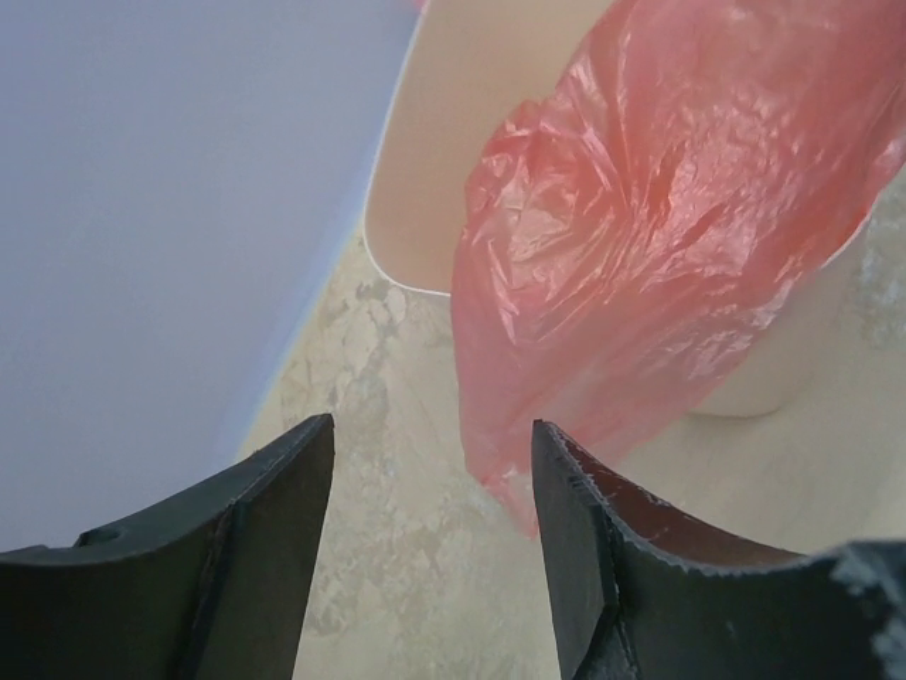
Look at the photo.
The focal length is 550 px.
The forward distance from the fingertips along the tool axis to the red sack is 4 centimetres.
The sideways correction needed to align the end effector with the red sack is 7 centimetres to the right.
